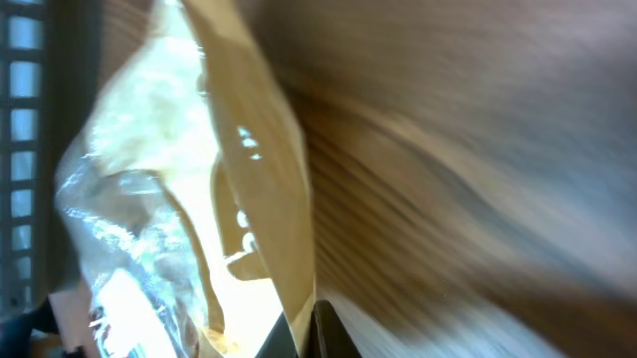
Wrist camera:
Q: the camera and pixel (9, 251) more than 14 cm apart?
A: Yes.
